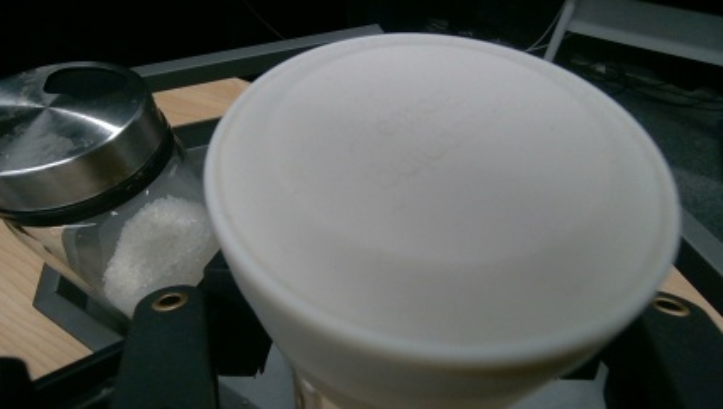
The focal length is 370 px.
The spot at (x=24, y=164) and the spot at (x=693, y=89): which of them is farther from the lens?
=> The spot at (x=693, y=89)
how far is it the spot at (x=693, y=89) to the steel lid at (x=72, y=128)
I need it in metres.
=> 2.306 m
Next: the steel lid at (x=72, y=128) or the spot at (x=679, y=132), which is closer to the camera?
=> The steel lid at (x=72, y=128)
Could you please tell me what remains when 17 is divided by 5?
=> A remainder of 2
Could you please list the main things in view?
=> A white round-topped object, a metal-lidded container of white grains, black gripper parts, a wooden surface and cables
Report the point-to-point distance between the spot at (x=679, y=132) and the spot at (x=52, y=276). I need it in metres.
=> 1.970 m
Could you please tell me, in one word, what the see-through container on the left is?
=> Jar
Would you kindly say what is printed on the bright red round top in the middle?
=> The round top is white, not red.
